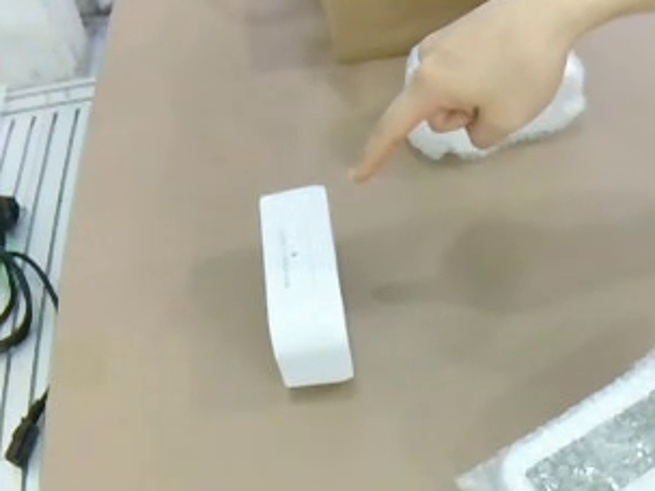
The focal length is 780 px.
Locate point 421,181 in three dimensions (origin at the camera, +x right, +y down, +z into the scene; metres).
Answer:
(0.077, -0.053, 0.647)

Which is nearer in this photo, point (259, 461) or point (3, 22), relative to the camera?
point (259, 461)

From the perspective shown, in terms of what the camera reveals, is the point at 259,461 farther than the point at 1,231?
No

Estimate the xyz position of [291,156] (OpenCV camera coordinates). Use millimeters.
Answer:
(-31, -78, 678)

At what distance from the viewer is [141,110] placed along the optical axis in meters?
0.734

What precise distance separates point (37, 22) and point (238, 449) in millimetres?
1708

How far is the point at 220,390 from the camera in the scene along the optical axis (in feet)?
1.784

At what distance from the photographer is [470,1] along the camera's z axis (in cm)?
70.2

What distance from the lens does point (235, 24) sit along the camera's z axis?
0.806 metres

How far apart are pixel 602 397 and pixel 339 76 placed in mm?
410

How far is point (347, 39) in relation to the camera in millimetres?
725

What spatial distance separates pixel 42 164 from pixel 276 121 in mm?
340

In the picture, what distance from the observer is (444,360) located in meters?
0.543

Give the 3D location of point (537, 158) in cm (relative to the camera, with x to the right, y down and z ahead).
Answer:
(17.8, -7.7, 65.5)

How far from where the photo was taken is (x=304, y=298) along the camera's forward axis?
1.643 ft

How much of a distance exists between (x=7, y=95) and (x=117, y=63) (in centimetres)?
28.5

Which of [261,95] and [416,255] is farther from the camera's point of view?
[261,95]

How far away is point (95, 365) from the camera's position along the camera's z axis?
56.5 centimetres

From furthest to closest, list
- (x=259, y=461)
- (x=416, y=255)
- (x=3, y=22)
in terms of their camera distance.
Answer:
1. (x=3, y=22)
2. (x=416, y=255)
3. (x=259, y=461)

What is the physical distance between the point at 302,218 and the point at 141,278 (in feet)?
0.504

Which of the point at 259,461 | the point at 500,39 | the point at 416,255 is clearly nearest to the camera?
the point at 500,39

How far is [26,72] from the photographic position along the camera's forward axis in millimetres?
2020

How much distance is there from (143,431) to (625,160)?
1.489 ft
